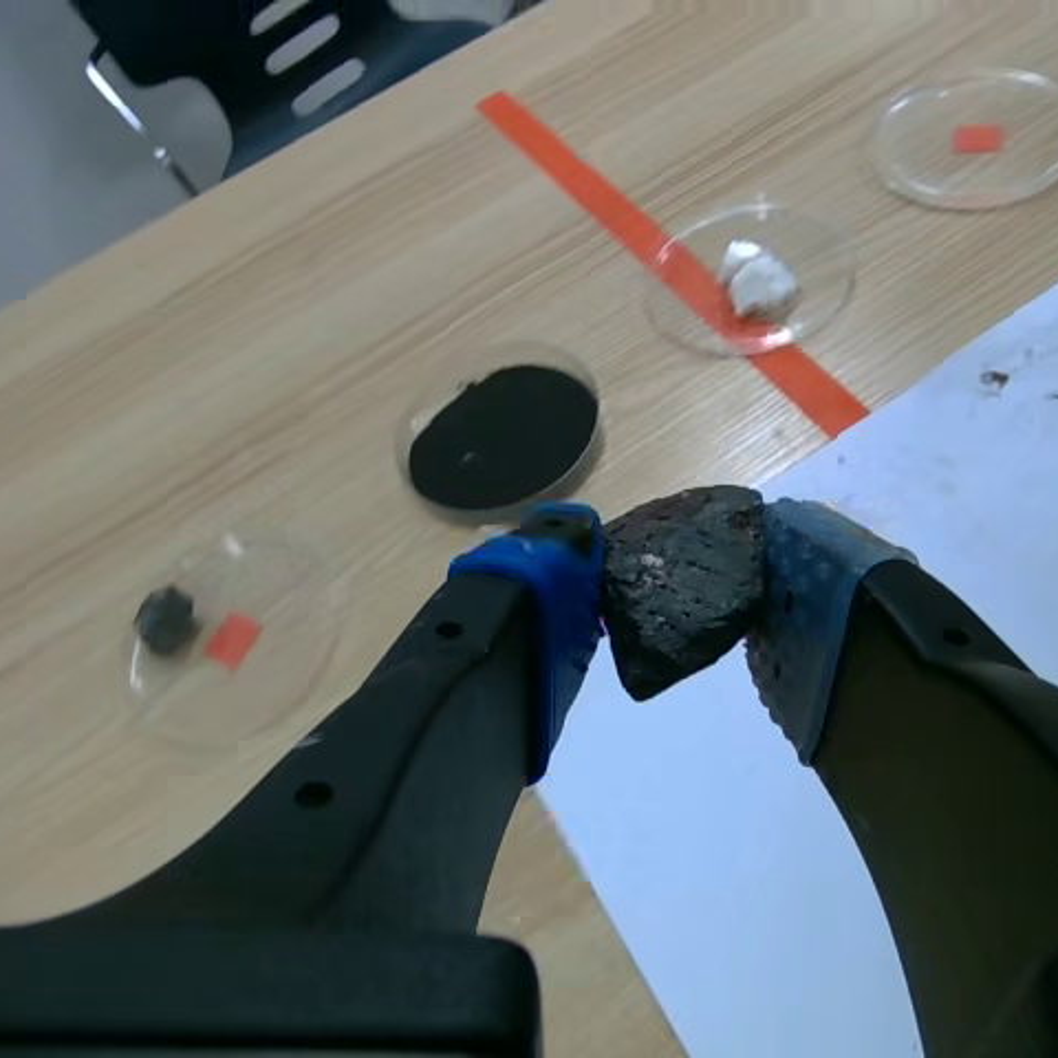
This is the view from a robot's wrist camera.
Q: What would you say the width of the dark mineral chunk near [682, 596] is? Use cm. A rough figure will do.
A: Around 2 cm
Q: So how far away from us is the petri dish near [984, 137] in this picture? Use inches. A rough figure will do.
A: Around 16 in
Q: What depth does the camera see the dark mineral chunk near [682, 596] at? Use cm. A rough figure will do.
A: Around 12 cm
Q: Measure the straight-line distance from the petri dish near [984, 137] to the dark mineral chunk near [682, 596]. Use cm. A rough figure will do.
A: Around 38 cm
